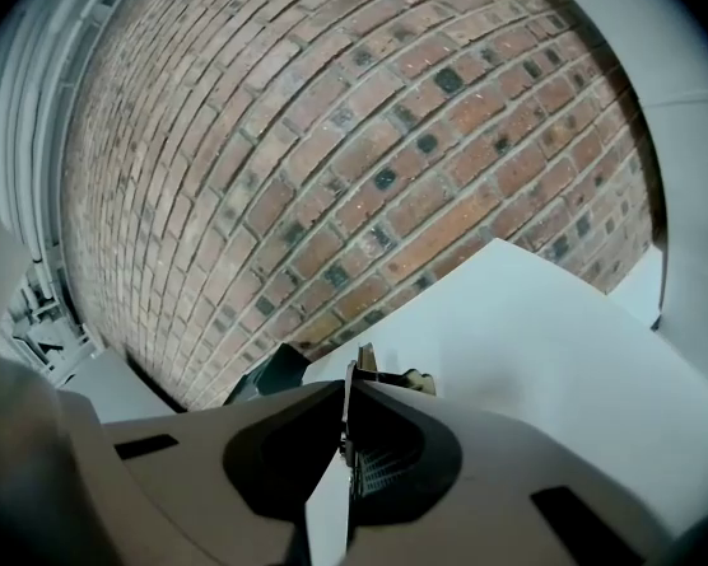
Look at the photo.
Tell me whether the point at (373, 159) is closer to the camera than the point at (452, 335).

No.

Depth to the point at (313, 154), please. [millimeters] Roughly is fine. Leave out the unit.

271

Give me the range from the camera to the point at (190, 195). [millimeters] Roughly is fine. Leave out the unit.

316

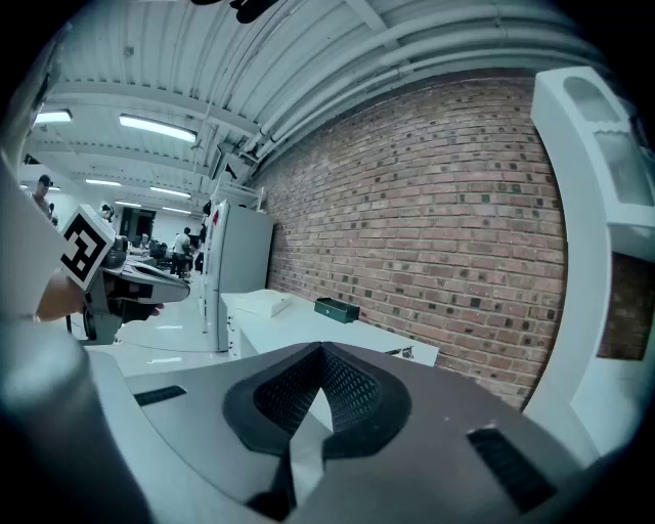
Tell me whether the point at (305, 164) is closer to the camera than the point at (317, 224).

No.

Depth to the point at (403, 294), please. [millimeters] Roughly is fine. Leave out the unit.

739

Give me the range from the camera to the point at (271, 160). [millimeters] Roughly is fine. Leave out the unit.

2130

